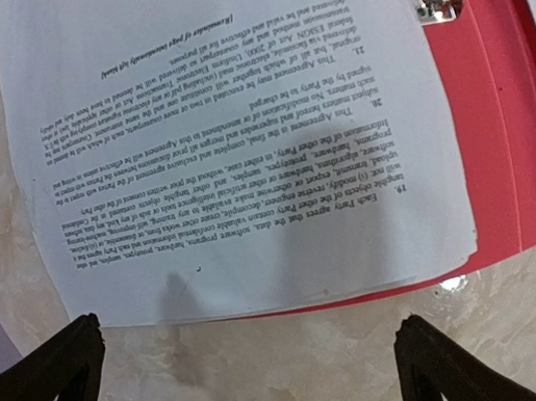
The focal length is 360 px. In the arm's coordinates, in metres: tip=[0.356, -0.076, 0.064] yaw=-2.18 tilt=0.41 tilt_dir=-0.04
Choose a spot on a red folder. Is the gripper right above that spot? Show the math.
Red folder: at (527, 199)
Where the gripper would land: (276, 273)
Error right in the image ≈ 0.113 m
Error up in the image ≈ 0.032 m
Image right, in the arm's axes = (cos(yaw), sin(yaw)) = (cos(-2.18), sin(-2.18)) = (-0.572, -0.820)
Image up, in the arm's axes = (-sin(yaw), cos(yaw)) = (0.820, -0.572)
Move = error right × image right + error up × image up = 0.113 × (-0.572, -0.820) + 0.032 × (0.820, -0.572) = (-0.038, -0.111) m
New position = tip + move = (0.356, -0.076) + (-0.038, -0.111) = (0.318, -0.187) m
Distance to move = √((-0.038)² + (-0.111)²) = 0.117 m
Lined up (within 0.02 m)? 0.117 ≥ 0.02, so no
